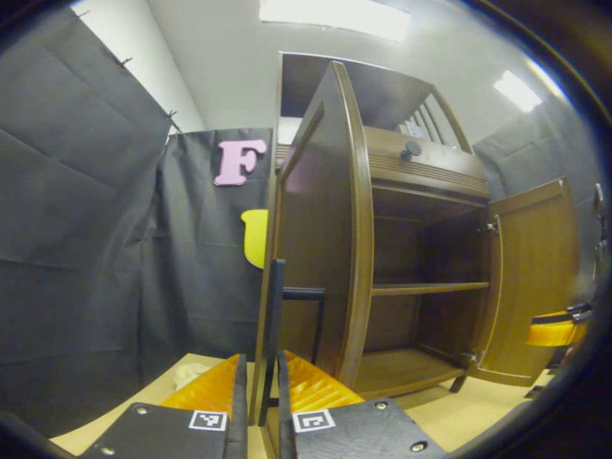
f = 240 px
The spot at (314,394) lies at roughly 0.076 metres from the camera.
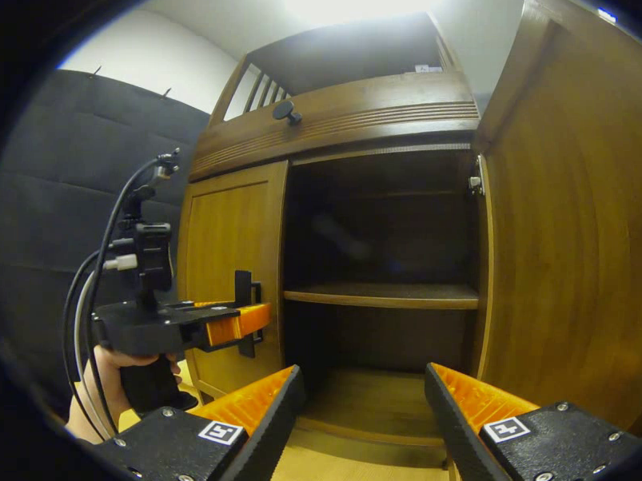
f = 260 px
The shelf at (378,295) lies at roughly 0.291 metres from the camera.
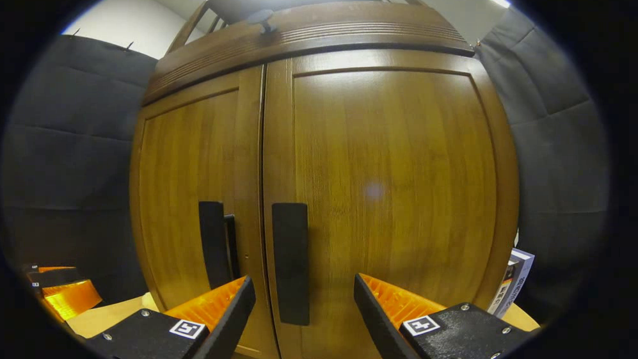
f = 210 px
The spot at (466,185) lies at roughly 0.160 metres from the camera.
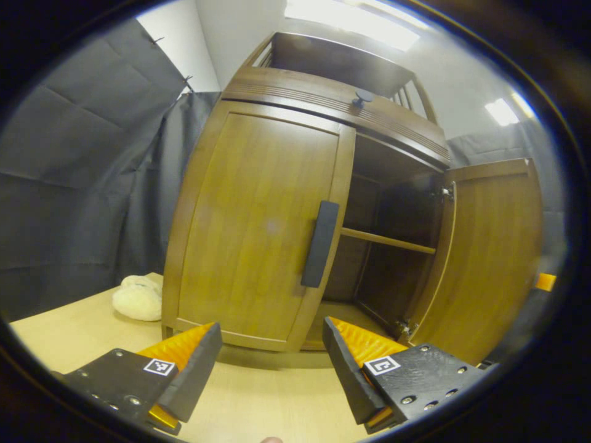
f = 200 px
The small knob at (363,96) lies at roughly 0.191 metres from the camera.
